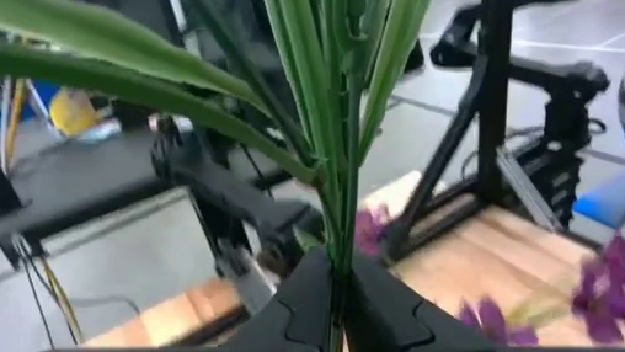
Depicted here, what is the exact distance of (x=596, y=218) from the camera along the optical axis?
84.7 centimetres

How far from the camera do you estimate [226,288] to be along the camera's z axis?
0.631m

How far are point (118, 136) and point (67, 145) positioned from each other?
13.8 centimetres

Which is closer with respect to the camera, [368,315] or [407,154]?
[368,315]

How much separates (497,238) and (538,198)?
88 millimetres

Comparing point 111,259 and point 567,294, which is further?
point 111,259

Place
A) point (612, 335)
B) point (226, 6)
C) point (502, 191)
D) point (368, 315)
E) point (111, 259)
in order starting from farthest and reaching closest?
point (111, 259) > point (502, 191) > point (612, 335) > point (226, 6) > point (368, 315)

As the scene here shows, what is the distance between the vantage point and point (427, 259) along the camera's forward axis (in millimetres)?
610

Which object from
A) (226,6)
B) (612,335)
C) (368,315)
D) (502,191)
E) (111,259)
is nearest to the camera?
(368,315)

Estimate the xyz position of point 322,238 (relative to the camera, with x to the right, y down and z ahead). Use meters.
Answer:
(0.012, 0.077, 0.493)

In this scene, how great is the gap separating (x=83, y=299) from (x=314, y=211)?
205.9 cm

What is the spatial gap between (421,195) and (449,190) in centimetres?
14.4

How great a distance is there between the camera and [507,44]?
57.2 centimetres

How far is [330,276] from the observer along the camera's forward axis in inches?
3.39

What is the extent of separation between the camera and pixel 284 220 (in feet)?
1.595

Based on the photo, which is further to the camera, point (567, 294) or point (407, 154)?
point (407, 154)

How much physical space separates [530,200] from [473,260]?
0.141 meters

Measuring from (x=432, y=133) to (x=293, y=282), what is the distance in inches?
115.53

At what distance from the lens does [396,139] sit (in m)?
2.919

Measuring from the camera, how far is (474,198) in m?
0.695

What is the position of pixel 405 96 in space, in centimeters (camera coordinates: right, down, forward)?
(80.6, -68.8, 354.1)

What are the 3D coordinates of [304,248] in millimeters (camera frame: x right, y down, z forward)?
(-10, 87, 477)

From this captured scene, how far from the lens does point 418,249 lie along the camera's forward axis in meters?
0.632
